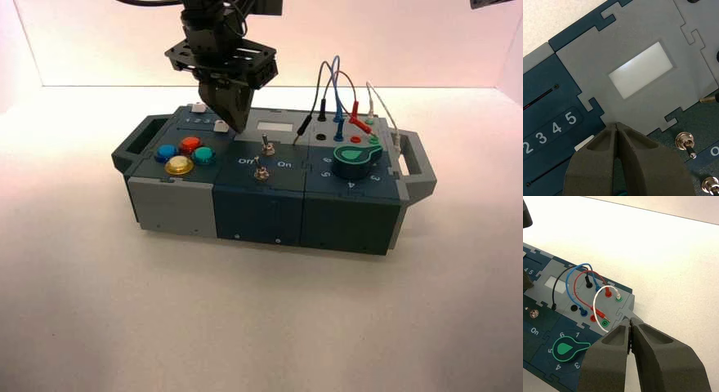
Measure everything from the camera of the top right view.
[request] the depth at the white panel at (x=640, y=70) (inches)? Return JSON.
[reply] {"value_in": 5.7}
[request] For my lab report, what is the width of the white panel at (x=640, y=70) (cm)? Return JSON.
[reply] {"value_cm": 2.4}
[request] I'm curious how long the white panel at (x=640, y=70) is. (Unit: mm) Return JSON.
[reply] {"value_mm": 49}
